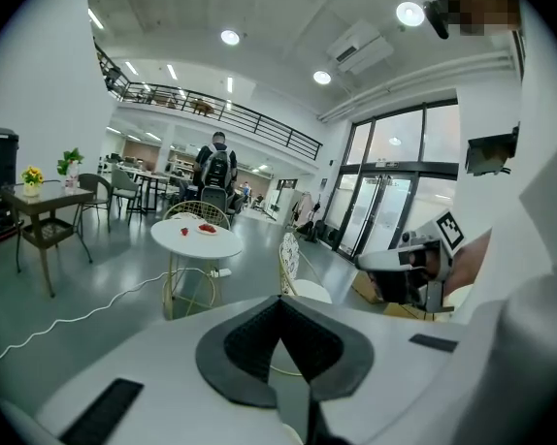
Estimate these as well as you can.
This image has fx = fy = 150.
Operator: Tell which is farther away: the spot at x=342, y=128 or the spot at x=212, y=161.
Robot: The spot at x=342, y=128 is further.
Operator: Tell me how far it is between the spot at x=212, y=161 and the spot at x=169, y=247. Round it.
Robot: ~142 cm
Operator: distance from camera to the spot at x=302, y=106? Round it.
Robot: Maybe 497 cm.
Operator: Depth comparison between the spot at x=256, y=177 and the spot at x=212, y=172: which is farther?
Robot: The spot at x=256, y=177 lies farther out.
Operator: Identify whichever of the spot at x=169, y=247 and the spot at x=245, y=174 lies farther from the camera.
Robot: The spot at x=245, y=174 is the more distant one.
